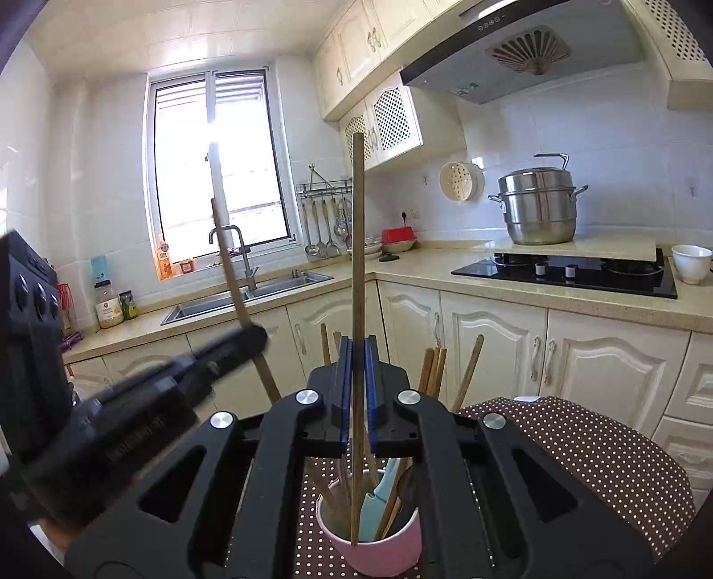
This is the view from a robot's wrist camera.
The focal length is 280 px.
Prompt: Please give distance of the surface at [561, 274] from the surface at [545, 292].
(A) 24.3 centimeters
(B) 13.6 centimeters
Response: (B)

Prompt: how far away is the surface at [247, 246] from the camera in this shot
(A) 135.9 centimeters
(B) 195.1 centimeters
Response: (A)

Prompt: the surface at [256, 300] further than 200 centimeters from cam
(A) No
(B) Yes
Response: (A)

Prompt: depth from camera for the surface at [466, 168]
(A) 118.5 centimeters
(B) 65.7 centimeters
Response: (A)

Prompt: Now determine: the surface at [345, 263] or the surface at [561, 274], which is farther from the camera?
(A) the surface at [345, 263]
(B) the surface at [561, 274]
Response: (A)

Prompt: camera to the surface at [545, 292] distance pls
(A) 55.4 centimeters
(B) 497.8 centimeters
(C) 115.2 centimeters
(D) 239.4 centimeters
Response: (A)

